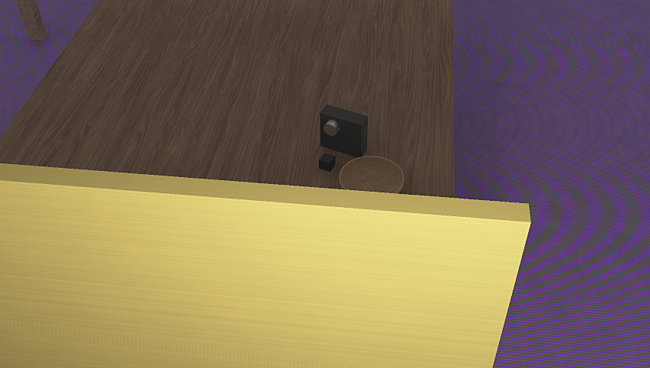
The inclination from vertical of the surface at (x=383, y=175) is 45 deg.
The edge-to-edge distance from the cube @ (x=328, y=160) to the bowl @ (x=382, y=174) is 1.4 in.
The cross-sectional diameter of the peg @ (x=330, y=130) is 0.9 in.
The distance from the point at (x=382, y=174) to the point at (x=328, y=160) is 3.6 in.
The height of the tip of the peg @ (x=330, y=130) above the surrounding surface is 0.5 in.
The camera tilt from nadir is 47 deg.
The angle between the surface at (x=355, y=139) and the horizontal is 90 deg.
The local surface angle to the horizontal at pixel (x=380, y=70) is 0 deg.
